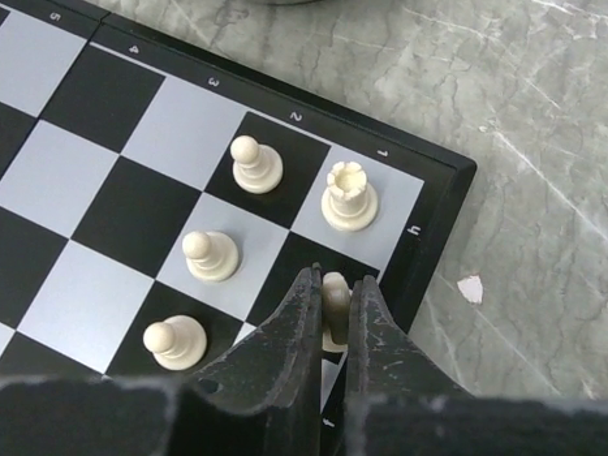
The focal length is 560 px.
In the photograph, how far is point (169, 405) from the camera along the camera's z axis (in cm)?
3.6

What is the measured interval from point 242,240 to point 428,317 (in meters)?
0.07

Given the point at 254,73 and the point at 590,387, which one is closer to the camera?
the point at 590,387

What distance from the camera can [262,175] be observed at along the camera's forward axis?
179 millimetres

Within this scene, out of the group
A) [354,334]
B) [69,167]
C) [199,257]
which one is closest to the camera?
[354,334]

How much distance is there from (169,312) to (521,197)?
0.408ft

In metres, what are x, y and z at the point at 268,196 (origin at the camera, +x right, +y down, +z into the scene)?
(-0.011, -0.010, 0.185)

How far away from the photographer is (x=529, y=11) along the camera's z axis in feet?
0.69

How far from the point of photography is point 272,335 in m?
0.10

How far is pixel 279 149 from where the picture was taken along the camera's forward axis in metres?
0.19

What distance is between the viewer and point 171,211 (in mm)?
187

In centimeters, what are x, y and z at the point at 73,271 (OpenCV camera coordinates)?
(-7.2, 1.4, 18.6)

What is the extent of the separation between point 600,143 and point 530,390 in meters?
0.09

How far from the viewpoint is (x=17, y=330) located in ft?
0.60

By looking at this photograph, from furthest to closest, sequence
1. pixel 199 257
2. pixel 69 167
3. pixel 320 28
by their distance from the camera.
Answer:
pixel 320 28
pixel 69 167
pixel 199 257

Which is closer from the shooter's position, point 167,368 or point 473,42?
point 167,368

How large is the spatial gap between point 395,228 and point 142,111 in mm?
95

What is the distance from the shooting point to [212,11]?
0.731 ft

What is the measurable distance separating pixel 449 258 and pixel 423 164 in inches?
1.34

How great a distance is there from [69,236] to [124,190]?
0.02m

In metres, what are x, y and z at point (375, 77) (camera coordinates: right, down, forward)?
(0.027, -0.057, 0.209)

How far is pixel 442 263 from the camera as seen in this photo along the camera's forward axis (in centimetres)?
19.0

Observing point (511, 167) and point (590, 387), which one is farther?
point (511, 167)
